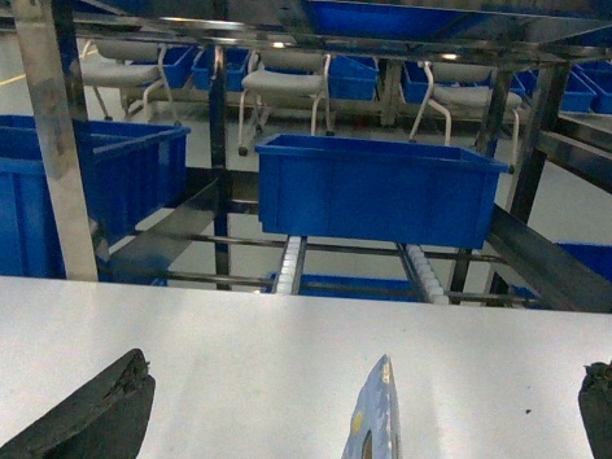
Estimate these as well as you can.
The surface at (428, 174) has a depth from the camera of 97 cm.
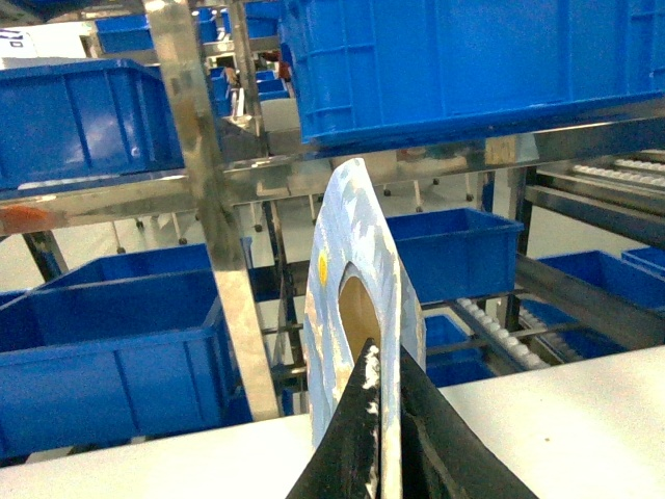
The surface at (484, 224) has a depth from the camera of 117 cm.
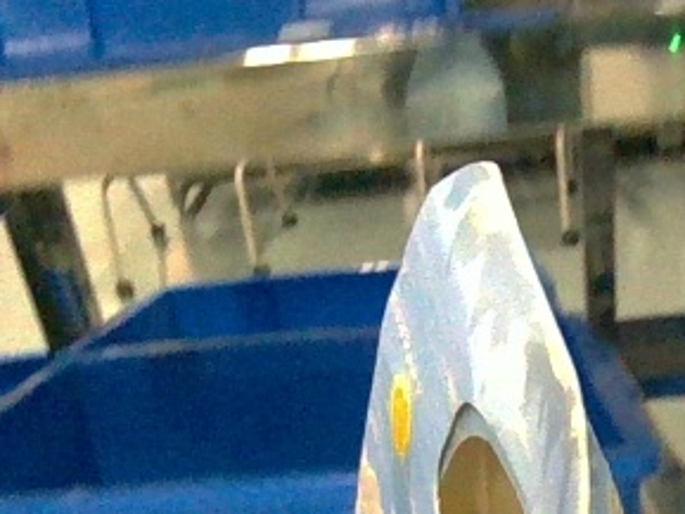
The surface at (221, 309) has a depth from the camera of 120 cm.
